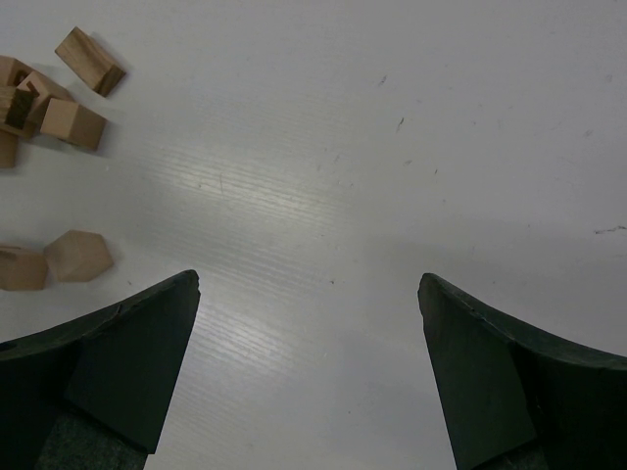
| the pale block left-right offset from the fingertips (cm; use signs: + is right) | -23.1 |
| sensor-to-pale block distance (cm) | 29.6 |
